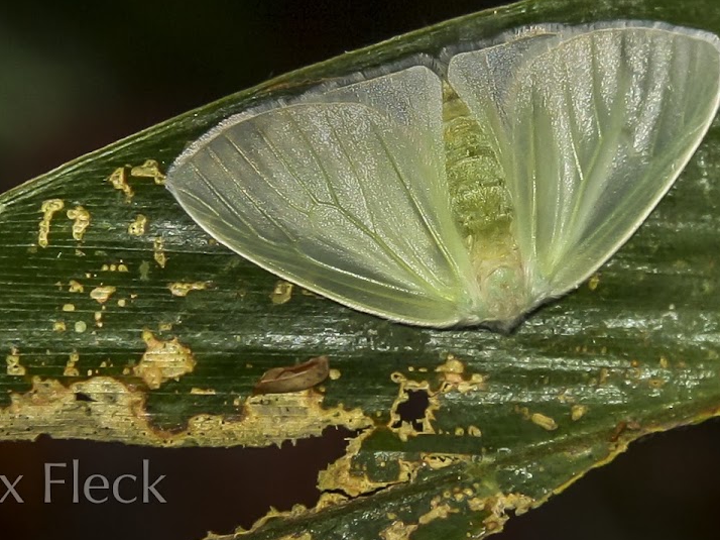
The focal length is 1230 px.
how big is the pale green moth @ <461, 171> lengthwise
Give it in centimeters.

3.0

Depth to the pale green moth @ <461, 171>, please. Give it in centimeters.

7.1

Please estimate how far the small brown debris on leaf @ <293, 376> lies from the pale green moth @ <461, 171>. Give it in centimeters.

1.5

